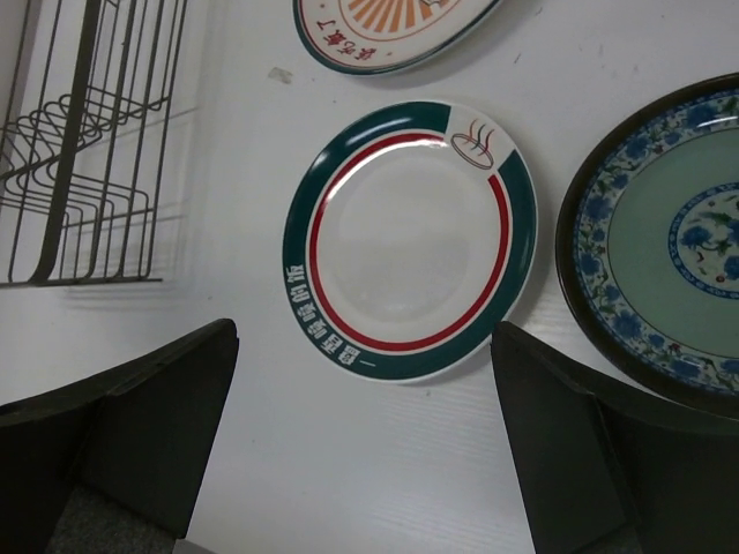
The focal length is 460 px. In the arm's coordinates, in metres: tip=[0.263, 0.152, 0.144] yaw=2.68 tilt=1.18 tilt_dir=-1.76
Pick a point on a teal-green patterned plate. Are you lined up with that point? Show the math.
Teal-green patterned plate: pixel (670, 266)
Going straight down, the gripper lands at: (483, 350)
Offset right in the picture: about 0.089 m
Offset up in the picture: about 0.037 m
Picture right, in the arm's axes = (cos(yaw), sin(yaw)) = (cos(2.68), sin(2.68)) = (-0.895, 0.445)
Picture up, in the arm's axes = (-sin(yaw), cos(yaw)) = (-0.445, -0.895)
Move = offset right * picture right + offset up * picture up = 0.089 * (-0.895, 0.445) + 0.037 * (-0.445, -0.895) = (-0.096, 0.006) m
New position = tip + move = (0.263, 0.152) + (-0.096, 0.006) = (0.167, 0.158) m
Distance to move = sqrt((-0.096)^2 + 0.006^2) = 0.096 m
Lined up (within 0.02 m)? 0.096 >= 0.02, so no
